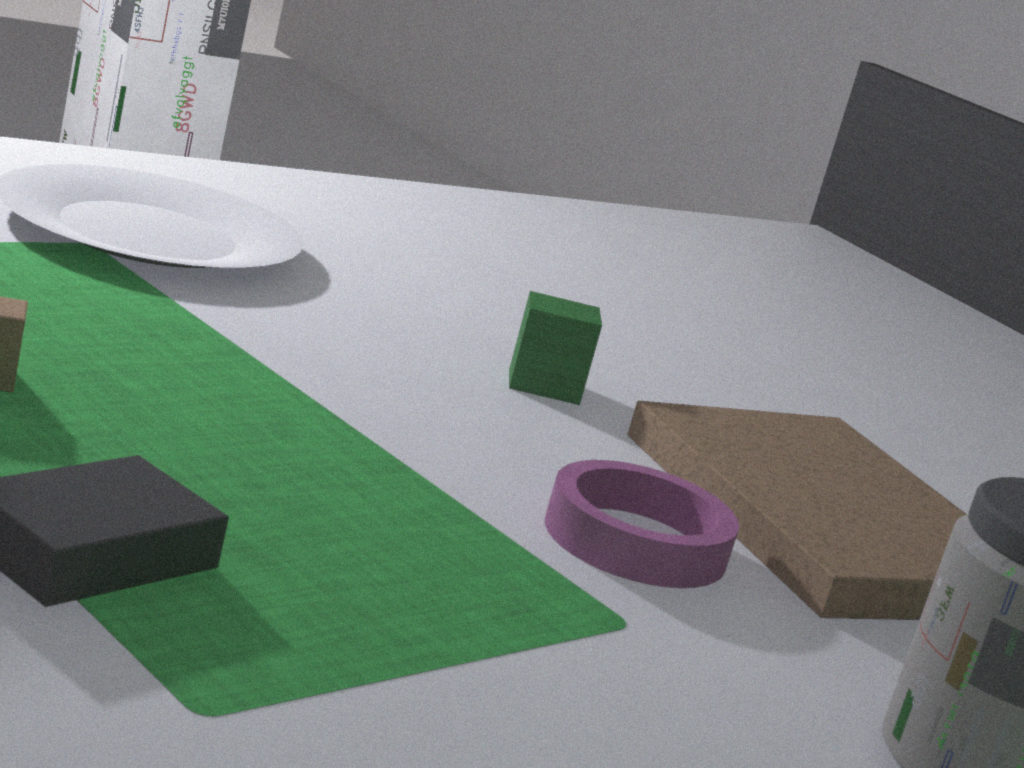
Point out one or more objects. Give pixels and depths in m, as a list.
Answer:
- box (103, 529): 0.720 m
- plate (149, 216): 1.226 m

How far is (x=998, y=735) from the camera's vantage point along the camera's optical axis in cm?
71.5

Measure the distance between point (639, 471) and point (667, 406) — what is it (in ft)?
0.399

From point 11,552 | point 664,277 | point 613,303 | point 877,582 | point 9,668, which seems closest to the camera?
point 9,668

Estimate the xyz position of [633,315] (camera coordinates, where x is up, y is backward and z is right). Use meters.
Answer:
(0.051, -1.313, 0.090)

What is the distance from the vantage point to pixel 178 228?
1.217 metres

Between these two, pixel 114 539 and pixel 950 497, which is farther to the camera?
pixel 950 497

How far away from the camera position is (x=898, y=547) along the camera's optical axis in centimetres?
93.3

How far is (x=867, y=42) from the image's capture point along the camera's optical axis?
375.1 cm

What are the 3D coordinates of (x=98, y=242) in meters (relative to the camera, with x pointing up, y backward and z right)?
(0.090, -1.120, -0.263)

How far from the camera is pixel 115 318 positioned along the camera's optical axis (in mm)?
1031

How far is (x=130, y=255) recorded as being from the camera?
3.706ft

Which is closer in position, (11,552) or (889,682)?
(11,552)

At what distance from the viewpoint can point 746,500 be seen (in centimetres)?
94.6

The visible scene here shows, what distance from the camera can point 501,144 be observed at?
4820 millimetres

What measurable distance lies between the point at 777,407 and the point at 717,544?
32.9 centimetres

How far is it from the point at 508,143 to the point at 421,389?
3.802 m

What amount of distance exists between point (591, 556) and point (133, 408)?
25.0cm
